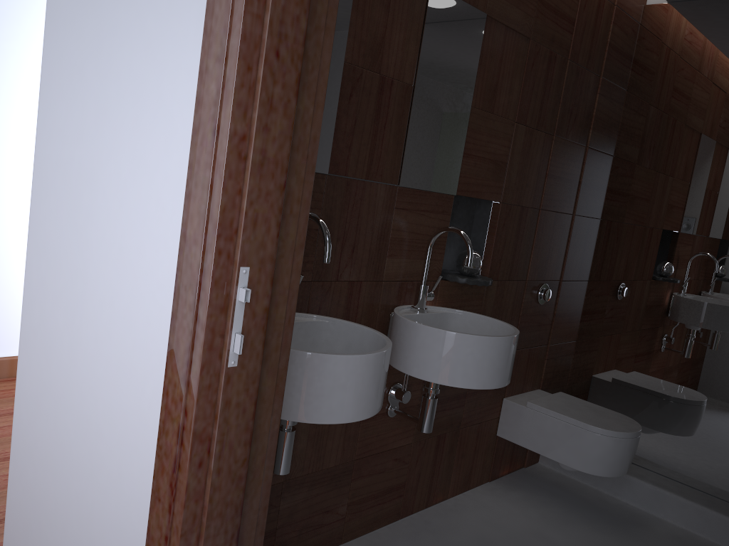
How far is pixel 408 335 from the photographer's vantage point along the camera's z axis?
1.96 meters

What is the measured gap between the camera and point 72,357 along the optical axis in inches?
48.2

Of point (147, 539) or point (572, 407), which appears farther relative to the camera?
point (572, 407)

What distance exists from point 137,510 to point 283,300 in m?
0.45

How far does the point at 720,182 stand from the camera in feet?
9.21

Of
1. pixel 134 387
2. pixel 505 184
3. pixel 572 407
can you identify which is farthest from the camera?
pixel 572 407

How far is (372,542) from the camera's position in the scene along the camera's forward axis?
2.27m

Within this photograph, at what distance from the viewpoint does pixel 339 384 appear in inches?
57.1

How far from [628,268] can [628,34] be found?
1.11m

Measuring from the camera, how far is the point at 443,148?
85.6 inches

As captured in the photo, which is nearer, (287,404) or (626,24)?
(287,404)

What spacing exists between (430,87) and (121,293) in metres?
1.33

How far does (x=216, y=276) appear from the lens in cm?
81

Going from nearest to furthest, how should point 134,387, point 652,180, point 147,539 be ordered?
1. point 147,539
2. point 134,387
3. point 652,180

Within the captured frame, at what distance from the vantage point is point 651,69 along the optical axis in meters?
3.02

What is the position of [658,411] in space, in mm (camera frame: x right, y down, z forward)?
(1391, 658, 2984)

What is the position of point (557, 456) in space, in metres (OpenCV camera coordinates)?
(0.81, 0.77, 2.67)

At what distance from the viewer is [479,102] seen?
228cm

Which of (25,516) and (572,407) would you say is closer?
(25,516)

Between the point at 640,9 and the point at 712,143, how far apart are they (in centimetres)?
74

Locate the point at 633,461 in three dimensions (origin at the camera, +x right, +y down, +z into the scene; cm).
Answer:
(131, 91, 306)

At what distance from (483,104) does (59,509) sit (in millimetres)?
1834

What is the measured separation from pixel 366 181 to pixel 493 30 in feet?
2.63
